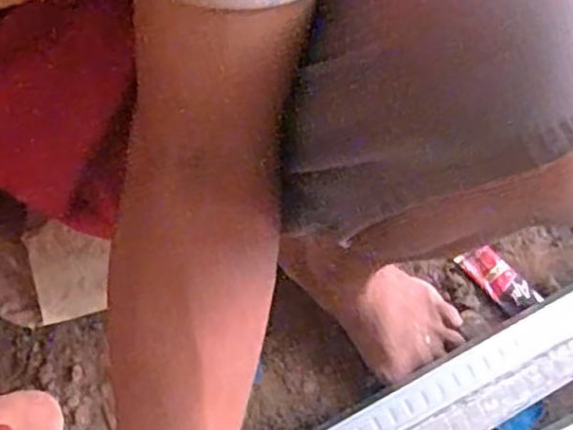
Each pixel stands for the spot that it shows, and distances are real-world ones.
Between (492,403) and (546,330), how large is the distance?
82mm

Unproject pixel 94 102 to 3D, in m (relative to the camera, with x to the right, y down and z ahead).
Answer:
(-0.095, -0.055, 0.342)

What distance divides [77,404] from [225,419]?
0.353 metres

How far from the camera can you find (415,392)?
0.593 m

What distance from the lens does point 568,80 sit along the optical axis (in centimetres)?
21.1

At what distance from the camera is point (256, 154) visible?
29.8 centimetres

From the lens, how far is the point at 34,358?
0.625 metres

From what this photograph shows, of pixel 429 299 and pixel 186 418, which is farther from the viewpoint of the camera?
pixel 429 299

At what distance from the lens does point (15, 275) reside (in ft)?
1.714

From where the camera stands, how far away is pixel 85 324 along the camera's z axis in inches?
24.72

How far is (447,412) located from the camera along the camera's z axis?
0.593m

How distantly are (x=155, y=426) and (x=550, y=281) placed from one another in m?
0.459

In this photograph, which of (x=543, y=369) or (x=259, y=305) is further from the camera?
(x=543, y=369)

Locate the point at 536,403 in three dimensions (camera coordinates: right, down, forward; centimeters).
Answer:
(22.9, 17.3, 62.3)

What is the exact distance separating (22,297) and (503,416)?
1.346 ft

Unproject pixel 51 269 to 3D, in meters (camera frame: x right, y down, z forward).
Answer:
(-0.177, 0.041, 0.522)

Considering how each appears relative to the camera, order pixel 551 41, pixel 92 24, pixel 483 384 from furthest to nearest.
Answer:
pixel 483 384 → pixel 92 24 → pixel 551 41

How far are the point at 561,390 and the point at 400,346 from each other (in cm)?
16.1

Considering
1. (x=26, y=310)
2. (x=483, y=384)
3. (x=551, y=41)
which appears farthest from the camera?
(x=483, y=384)

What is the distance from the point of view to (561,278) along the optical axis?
0.647 m

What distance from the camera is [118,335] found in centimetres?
32.5

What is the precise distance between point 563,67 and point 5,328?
55.7cm

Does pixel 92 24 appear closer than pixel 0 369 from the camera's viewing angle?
Yes
